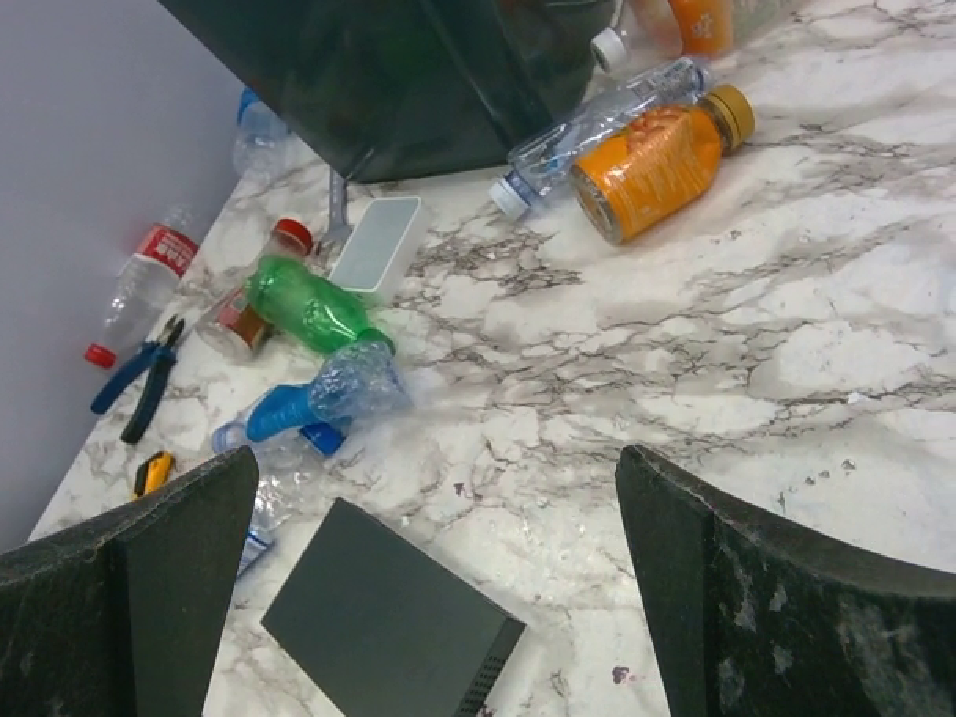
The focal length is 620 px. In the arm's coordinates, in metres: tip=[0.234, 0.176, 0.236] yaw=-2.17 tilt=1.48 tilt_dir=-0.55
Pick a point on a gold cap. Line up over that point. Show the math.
Gold cap: at (727, 98)
Where the gripper would land: (667, 634)
Error right in the image ≈ 0.112 m
Error up in the image ≈ 0.306 m
Image right, in the arm's axes = (cos(yaw), sin(yaw)) = (cos(-2.17), sin(-2.17)) = (-0.564, -0.826)
Image up, in the arm's axes = (-sin(yaw), cos(yaw)) = (0.826, -0.564)
Move = error right × image right + error up × image up = 0.112 × (-0.564, -0.826) + 0.306 × (0.826, -0.564) = (0.190, -0.265) m
Target = tip + move = (0.234, 0.176) + (0.190, -0.265) = (0.424, -0.089) m
Distance to move = √(0.190² + (-0.265)²) = 0.326 m
Lined up already (within 0.02 m)? 0.326 ≥ 0.02, so no
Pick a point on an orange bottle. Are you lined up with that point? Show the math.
Orange bottle: at (658, 165)
Where the gripper would land: (667, 634)
Error right in the image ≈ 0.061 m
Error up in the image ≈ 0.266 m
Image right, in the arm's axes = (cos(yaw), sin(yaw)) = (cos(-2.17), sin(-2.17)) = (-0.564, -0.826)
Image up, in the arm's axes = (-sin(yaw), cos(yaw)) = (0.826, -0.564)
Move = error right × image right + error up × image up = 0.061 × (-0.564, -0.826) + 0.266 × (0.826, -0.564) = (0.185, -0.200) m
Target = tip + move = (0.234, 0.176) + (0.185, -0.200) = (0.419, -0.024) m
Distance to move = √(0.185² + (-0.200)²) = 0.272 m
Lined up (within 0.02 m)? 0.272 ≥ 0.02, so no
